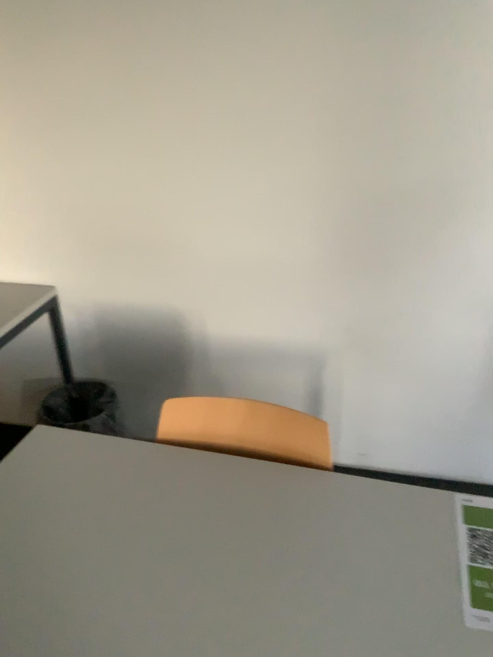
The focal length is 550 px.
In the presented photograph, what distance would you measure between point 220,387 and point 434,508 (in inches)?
48.9

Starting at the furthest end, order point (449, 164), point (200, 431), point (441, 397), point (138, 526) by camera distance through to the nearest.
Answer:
1. point (441, 397)
2. point (449, 164)
3. point (200, 431)
4. point (138, 526)

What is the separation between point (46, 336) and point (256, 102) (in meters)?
1.30

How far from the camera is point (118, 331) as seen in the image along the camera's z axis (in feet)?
7.23

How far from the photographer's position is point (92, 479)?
1.17 meters

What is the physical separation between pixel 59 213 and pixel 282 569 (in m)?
1.55

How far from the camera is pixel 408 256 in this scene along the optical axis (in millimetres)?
1807

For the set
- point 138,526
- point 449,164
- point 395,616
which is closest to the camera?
point 395,616

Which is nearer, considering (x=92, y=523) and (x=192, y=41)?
(x=92, y=523)

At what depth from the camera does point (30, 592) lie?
0.93 meters

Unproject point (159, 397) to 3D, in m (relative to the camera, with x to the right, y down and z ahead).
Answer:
(-0.36, 0.32, 2.29)

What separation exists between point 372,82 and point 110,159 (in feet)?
2.92

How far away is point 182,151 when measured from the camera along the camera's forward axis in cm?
182

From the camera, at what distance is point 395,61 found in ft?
5.13

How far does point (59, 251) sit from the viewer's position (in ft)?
6.89

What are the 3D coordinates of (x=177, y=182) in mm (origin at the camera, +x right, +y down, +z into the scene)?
(-232, -472, 1868)

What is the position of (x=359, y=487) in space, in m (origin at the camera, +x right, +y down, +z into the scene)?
(0.23, 0.34, 1.12)

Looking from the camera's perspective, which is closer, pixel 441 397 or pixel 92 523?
pixel 92 523

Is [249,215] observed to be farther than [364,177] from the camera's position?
Yes

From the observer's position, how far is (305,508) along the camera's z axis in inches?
42.5

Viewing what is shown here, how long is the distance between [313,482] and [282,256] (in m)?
0.94

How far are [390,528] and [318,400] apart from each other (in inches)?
43.4

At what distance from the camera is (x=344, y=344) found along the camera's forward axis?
6.57ft
